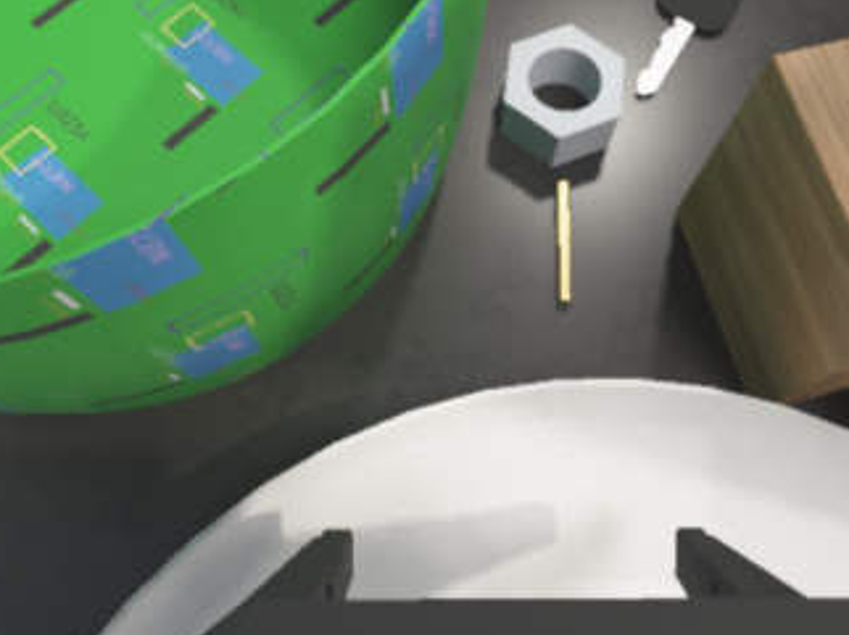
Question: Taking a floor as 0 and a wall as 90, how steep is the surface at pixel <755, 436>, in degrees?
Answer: 38 degrees

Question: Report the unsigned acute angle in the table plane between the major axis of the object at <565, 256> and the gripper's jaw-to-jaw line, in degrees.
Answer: 89 degrees

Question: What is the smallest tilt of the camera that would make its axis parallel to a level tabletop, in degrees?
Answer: 72 degrees

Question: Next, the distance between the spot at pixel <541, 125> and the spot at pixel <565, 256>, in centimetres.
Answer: 4 centimeters

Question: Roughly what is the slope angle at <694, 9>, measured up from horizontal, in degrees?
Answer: 1 degree

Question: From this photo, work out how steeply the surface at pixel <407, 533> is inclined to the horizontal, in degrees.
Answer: 22 degrees

